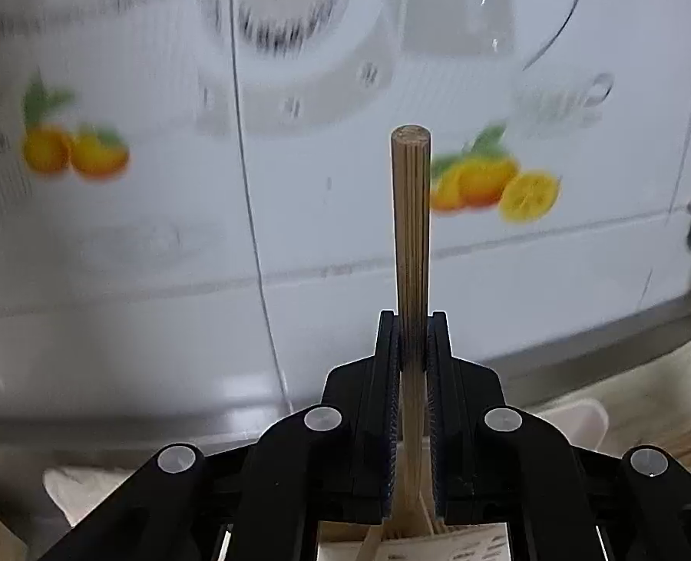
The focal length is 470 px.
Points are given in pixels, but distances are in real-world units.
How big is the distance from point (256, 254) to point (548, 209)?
195 millimetres

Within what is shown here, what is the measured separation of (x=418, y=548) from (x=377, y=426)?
0.647 feet

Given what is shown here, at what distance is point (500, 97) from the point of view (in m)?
0.245

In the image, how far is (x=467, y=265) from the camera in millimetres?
311

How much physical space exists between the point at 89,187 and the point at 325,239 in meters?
0.140

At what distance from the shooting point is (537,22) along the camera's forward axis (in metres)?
0.221

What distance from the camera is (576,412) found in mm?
284

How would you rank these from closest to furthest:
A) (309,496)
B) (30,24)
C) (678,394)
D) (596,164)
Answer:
(309,496) < (30,24) < (596,164) < (678,394)

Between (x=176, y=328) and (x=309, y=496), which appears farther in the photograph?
(x=176, y=328)

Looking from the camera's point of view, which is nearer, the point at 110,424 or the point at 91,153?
the point at 91,153

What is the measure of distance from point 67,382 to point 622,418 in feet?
1.602

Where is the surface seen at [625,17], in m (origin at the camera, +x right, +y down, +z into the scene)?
(0.174, -0.163, 0.225)

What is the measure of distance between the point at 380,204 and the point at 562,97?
0.132 meters

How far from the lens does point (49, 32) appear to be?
0.580 ft

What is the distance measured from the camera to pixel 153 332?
292 millimetres

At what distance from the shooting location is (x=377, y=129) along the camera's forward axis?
0.799ft

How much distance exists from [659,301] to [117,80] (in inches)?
19.09

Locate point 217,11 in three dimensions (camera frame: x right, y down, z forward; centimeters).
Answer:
(-6.5, -12.3, 19.2)

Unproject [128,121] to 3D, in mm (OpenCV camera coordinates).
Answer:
(-113, -75, 213)

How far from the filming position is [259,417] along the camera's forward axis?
1.102 ft

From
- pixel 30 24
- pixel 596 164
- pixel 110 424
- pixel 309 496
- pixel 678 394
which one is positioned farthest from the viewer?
pixel 678 394

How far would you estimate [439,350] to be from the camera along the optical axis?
104 millimetres

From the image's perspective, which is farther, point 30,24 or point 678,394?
point 678,394
